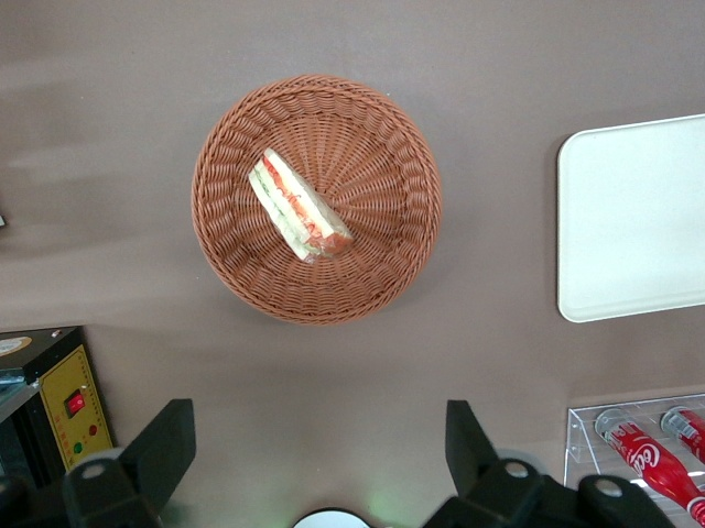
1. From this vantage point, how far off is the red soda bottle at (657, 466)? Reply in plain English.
0.548 meters from the camera.
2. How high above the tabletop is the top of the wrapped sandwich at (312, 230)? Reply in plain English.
It reaches 0.130 meters.
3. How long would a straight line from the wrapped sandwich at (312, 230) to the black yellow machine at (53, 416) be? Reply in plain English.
About 0.392 meters apart.
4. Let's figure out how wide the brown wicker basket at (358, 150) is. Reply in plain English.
It's about 0.289 meters across.
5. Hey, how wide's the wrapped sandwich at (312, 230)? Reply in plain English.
0.056 meters, roughly.
